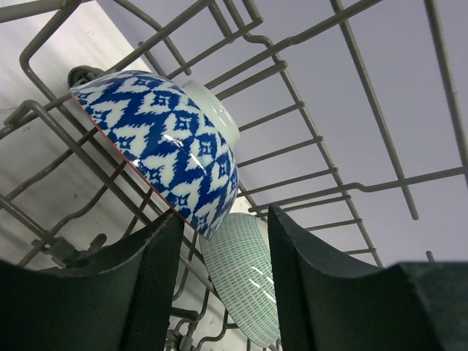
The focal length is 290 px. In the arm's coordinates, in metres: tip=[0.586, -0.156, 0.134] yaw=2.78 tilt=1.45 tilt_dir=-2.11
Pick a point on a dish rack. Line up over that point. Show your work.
Dish rack: pixel (161, 36)
Where the gripper would land: (94, 256)
Offset right in the picture ≈ -0.043 m (measured in the arm's xy plane; from this camera angle, the point appears right of the landing spot)
Offset up in the picture ≈ 0.122 m
Picture right, in the arm's axes = (cos(yaw), sin(yaw)) = (cos(2.78), sin(2.78)) = (-0.935, 0.354)
Picture up, in the arm's axes = (-sin(yaw), cos(yaw)) = (-0.354, -0.935)
Move = offset right * picture right + offset up * picture up = -0.043 * (-0.935, 0.354) + 0.122 * (-0.354, -0.935) = (-0.003, -0.129) m
New position = tip + move = (0.586, -0.156) + (-0.003, -0.129) = (0.583, -0.285) m
Length of the move = sqrt((-0.003)^2 + (-0.129)^2) = 0.129 m
Lined up before moving (within 0.02 m)? 0.129 >= 0.02, so no
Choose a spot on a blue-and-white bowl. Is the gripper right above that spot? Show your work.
Blue-and-white bowl: pixel (174, 131)
Where the gripper would land: (94, 256)
Offset right in the picture ≈ -0.050 m (measured in the arm's xy plane; from this camera angle, the point appears right of the landing spot)
Offset up in the picture ≈ 0.022 m
Picture right, in the arm's axes = (cos(yaw), sin(yaw)) = (cos(2.78), sin(2.78)) = (-0.935, 0.354)
Picture up, in the arm's axes = (-sin(yaw), cos(yaw)) = (-0.354, -0.935)
Move = offset right * picture right + offset up * picture up = -0.050 * (-0.935, 0.354) + 0.022 * (-0.354, -0.935) = (0.039, -0.038) m
New position = tip + move = (0.586, -0.156) + (0.039, -0.038) = (0.625, -0.194) m
Length of the move = sqrt(0.039^2 + (-0.038)^2) = 0.054 m
Lined up (within 0.02 m)? 0.054 >= 0.02, so no
